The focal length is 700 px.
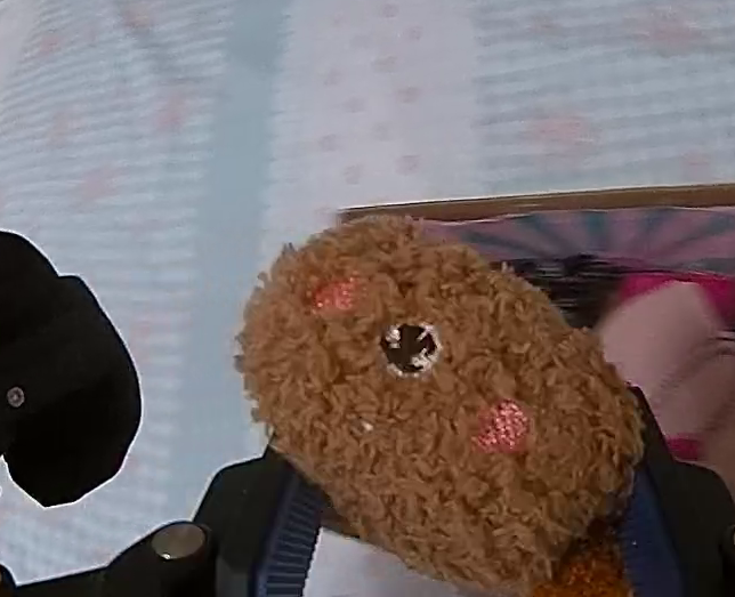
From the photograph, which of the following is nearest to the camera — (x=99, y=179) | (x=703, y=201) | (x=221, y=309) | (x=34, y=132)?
(x=703, y=201)

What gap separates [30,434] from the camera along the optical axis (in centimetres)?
16.7

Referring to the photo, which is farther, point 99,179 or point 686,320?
point 99,179

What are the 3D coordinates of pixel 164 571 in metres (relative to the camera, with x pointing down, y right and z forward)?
(0.032, -0.024, 0.076)

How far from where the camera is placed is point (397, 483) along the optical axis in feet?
0.276

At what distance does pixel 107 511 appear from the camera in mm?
517

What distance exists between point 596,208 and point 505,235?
5.6cm

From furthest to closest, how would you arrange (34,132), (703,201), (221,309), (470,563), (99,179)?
(34,132) → (99,179) → (221,309) → (703,201) → (470,563)

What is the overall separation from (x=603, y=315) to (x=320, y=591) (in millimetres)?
251

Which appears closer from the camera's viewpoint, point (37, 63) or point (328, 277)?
point (328, 277)

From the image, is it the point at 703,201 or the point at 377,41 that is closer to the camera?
the point at 703,201

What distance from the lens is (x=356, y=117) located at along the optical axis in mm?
530

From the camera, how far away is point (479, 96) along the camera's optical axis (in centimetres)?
49.1

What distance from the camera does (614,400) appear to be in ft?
0.289

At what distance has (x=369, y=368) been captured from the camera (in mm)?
90

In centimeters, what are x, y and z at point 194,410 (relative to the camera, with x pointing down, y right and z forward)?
(8.5, -13.1, 51.3)

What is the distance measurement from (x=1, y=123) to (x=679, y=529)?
0.856m

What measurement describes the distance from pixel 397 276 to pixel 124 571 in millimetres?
54

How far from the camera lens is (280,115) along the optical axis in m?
0.563

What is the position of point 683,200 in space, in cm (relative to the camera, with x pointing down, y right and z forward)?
(-4.6, 15.2, 31.3)

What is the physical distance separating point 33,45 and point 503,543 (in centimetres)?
88.9

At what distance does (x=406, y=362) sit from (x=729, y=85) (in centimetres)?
42.6

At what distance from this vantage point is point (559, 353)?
0.090m
